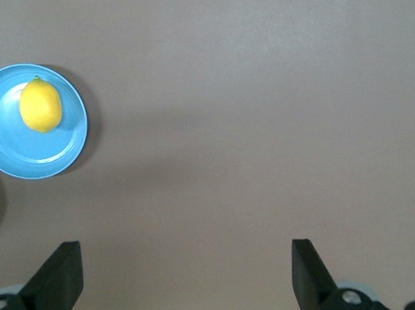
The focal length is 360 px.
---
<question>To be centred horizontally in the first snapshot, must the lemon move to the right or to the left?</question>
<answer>right</answer>
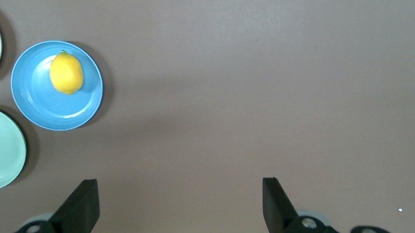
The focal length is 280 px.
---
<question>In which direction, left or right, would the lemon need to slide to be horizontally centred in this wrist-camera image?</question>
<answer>right</answer>
